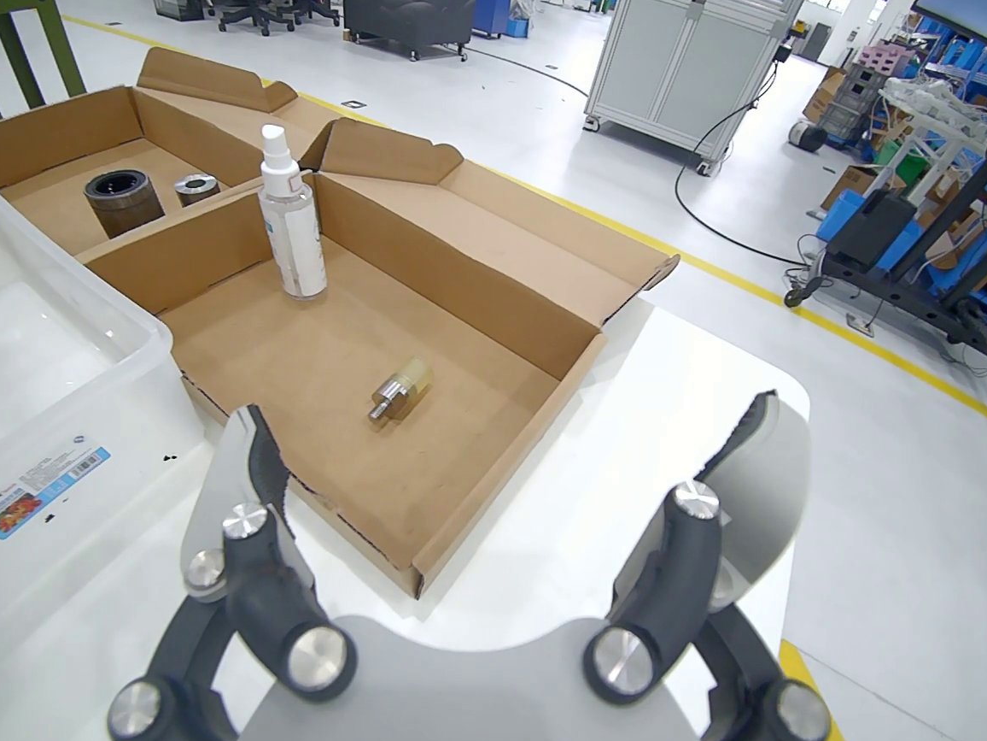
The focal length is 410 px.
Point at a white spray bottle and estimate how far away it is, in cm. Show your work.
Position in the image: (288, 208)
Edge pixels: (272, 125), (307, 299)
Apparent span = sqrt((307 - 272)**2 + (299 - 125)**2) = 177 px
Real span ~ 14.3 cm
Distance from the camera = focal length * real span / apparent span = 410 * 14.3 / 177 = 33.1 cm
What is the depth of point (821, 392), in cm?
138.3
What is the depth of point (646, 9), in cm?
226.8
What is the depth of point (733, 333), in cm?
151.7
